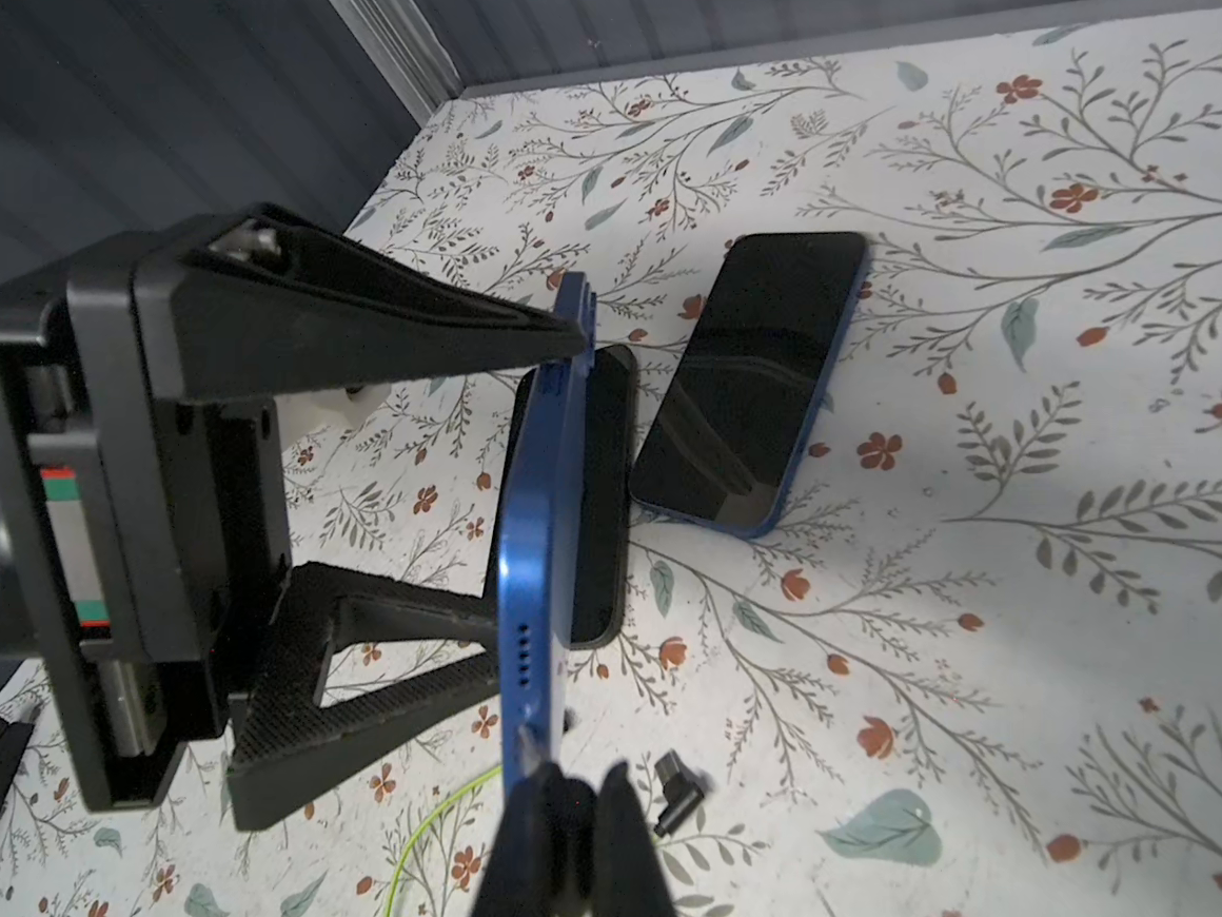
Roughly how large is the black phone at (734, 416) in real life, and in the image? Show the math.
Actual size ≈ 14.6 cm
Opposite edges: (694, 522), (804, 233)
Size in pixels = √((804 - 694)² + (522 - 233)²) = 309 px
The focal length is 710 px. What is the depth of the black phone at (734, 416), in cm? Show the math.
Distance = focal length · actual size / size in pixels = 710 · 14.6 / 309 = 33.5 cm
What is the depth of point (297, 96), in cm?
65.0
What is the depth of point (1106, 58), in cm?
32.5
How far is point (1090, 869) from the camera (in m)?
0.188
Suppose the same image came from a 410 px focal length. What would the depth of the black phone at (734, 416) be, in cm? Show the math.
Distance = focal length · actual size / size in pixels = 410 · 14.6 / 309 = 19.4 cm
